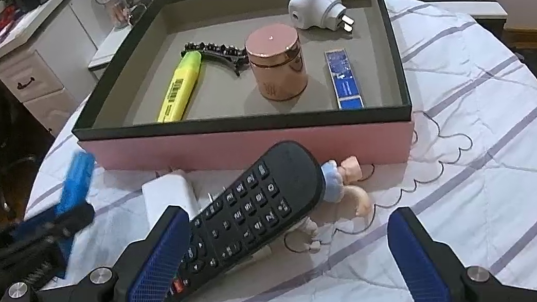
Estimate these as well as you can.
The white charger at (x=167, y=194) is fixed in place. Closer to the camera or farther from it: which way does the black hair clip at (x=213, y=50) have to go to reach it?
closer
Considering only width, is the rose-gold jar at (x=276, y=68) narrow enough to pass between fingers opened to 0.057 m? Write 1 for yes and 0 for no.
1
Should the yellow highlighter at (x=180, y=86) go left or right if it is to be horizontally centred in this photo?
right
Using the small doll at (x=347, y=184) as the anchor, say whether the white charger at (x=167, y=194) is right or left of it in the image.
left
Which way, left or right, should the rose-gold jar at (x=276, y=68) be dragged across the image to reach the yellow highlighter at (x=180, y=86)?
left
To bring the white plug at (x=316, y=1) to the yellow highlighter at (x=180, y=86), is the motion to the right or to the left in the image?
left
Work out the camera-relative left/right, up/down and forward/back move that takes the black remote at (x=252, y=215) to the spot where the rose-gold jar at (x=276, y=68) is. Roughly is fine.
0.01 m right, 0.10 m up, 0.08 m forward
